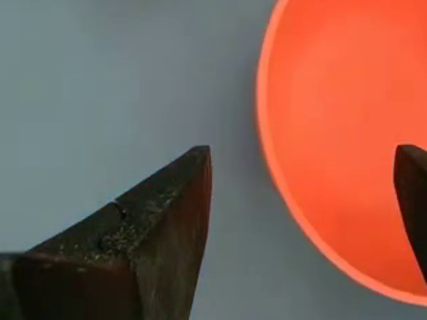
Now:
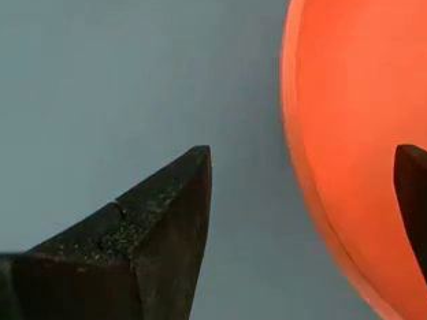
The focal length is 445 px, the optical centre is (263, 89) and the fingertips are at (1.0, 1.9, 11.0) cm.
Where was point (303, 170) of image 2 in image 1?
[278, 172]
